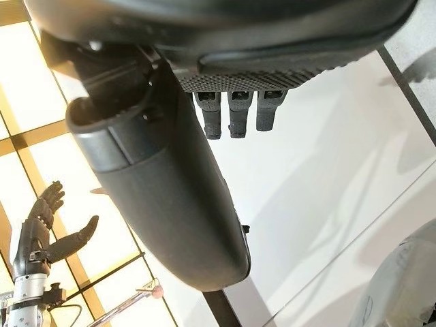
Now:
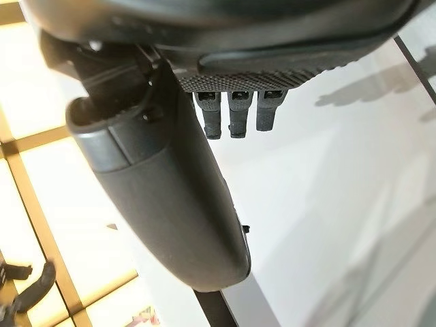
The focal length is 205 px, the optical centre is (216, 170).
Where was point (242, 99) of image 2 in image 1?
on the gripper
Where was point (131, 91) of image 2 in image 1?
on the gripper
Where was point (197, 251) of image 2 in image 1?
on the gripper
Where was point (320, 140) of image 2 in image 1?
[290, 131]
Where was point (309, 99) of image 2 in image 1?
hidden
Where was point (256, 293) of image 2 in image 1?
hidden
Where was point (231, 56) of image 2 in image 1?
on the gripper
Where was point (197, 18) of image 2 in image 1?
on the gripper
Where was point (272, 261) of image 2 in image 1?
hidden
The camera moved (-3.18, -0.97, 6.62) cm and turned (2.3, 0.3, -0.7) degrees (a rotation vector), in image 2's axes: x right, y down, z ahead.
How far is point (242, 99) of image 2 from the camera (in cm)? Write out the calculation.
Same point in image 1: it moves with the camera, so can't triangulate
Depth by eye ≈ 13.1 cm
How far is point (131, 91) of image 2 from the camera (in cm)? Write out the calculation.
Same point in image 1: it moves with the camera, so can't triangulate
Depth by eye ≈ 5.1 cm
